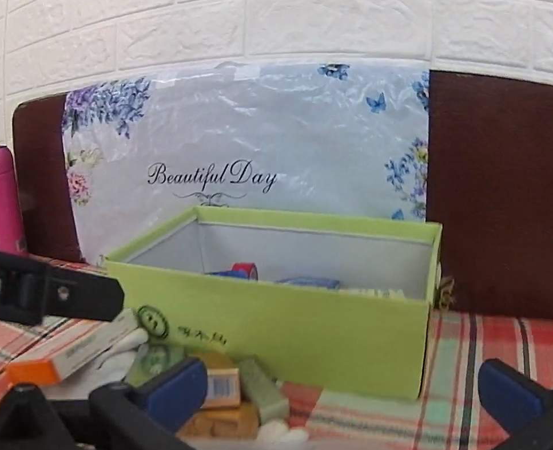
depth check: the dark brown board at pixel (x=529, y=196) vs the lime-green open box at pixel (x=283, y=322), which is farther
The dark brown board.
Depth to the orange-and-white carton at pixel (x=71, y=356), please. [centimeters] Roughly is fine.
28 centimeters.
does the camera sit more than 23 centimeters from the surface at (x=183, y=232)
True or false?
True.
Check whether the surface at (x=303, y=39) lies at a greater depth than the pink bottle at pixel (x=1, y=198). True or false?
False.
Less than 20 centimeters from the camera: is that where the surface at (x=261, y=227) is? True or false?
False.
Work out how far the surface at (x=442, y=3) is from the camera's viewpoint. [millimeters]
360 millimeters.
